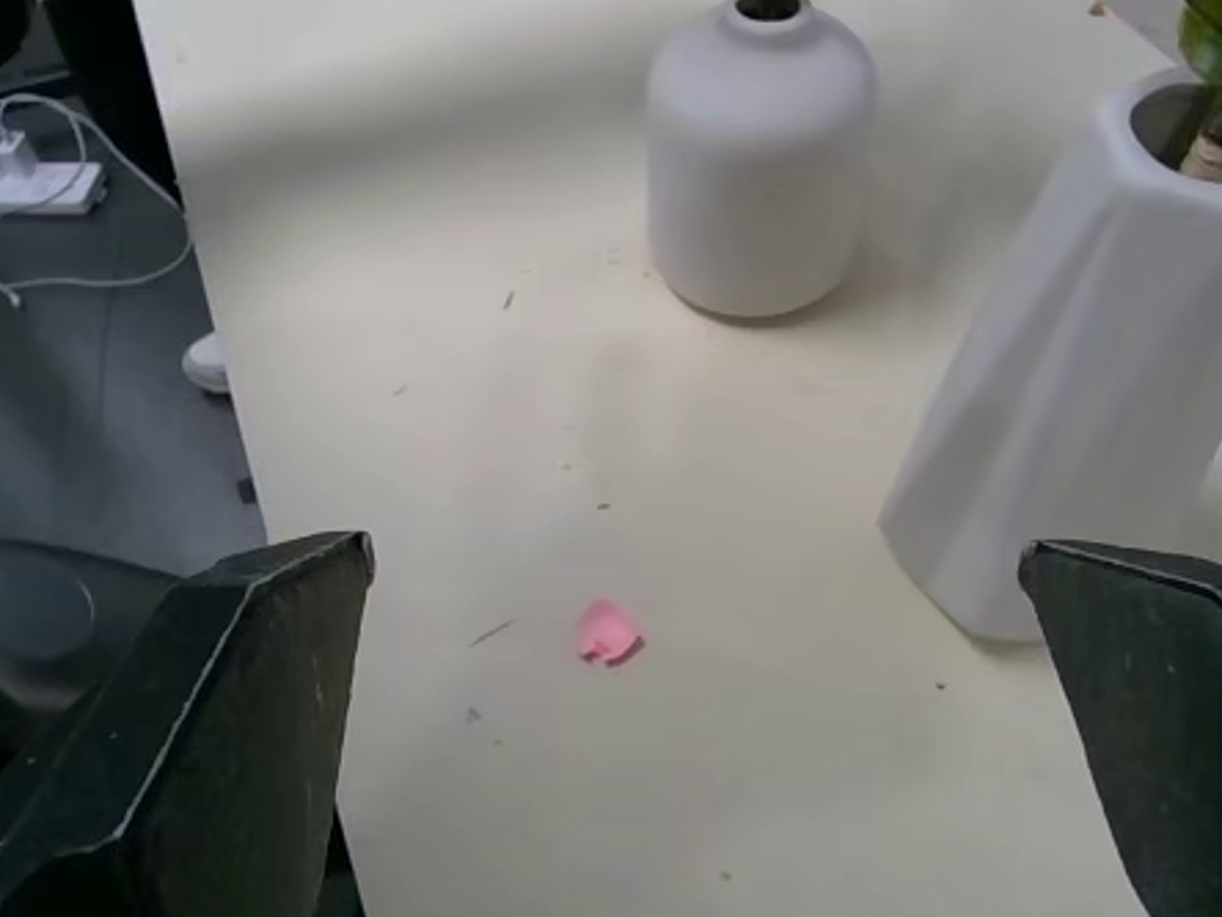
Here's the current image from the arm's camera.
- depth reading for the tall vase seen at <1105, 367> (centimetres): 22
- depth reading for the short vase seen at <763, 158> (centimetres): 31
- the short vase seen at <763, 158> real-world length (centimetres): 9
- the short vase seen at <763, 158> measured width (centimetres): 7
